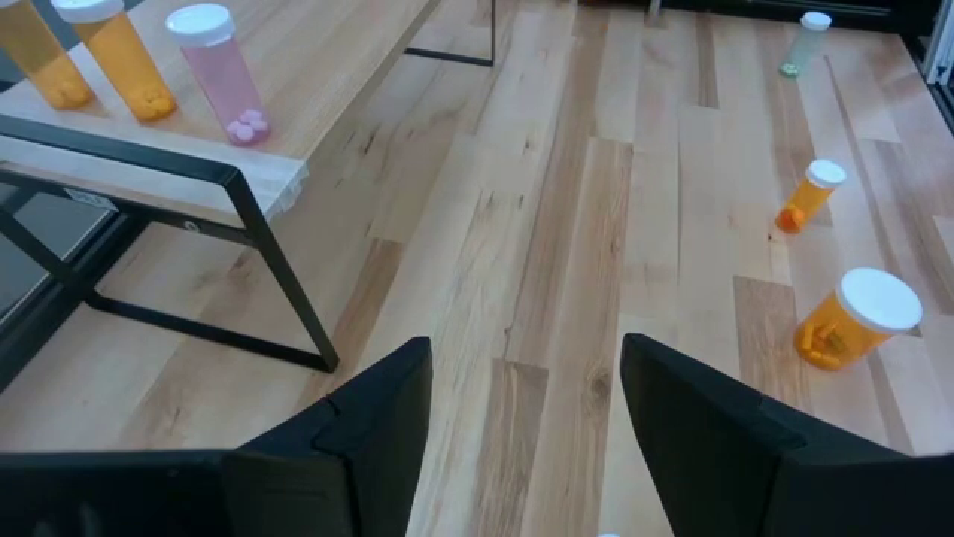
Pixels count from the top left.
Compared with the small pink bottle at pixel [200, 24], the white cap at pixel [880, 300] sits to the right in the photo.
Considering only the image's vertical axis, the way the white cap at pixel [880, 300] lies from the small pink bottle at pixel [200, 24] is down.
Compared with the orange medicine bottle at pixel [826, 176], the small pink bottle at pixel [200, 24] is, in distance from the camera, closer.
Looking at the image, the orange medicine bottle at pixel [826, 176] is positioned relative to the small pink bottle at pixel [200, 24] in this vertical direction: down.
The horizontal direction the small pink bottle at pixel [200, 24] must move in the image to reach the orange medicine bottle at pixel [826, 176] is right.
